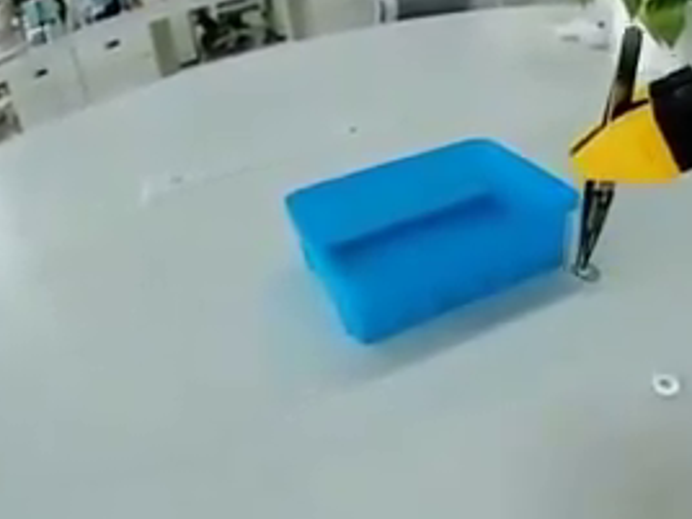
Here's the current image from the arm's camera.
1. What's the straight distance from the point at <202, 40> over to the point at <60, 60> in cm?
Looks like 230.1 centimetres.
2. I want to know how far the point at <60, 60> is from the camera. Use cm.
The camera is 217.9 centimetres from the point at <60, 60>.
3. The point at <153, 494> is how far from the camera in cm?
Its depth is about 26.4 centimetres.
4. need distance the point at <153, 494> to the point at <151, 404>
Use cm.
It comes to 6.7 centimetres.
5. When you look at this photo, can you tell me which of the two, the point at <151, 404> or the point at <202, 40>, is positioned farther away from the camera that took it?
It's the point at <202, 40>.
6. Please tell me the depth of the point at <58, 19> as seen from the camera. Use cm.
408.8 centimetres, roughly.
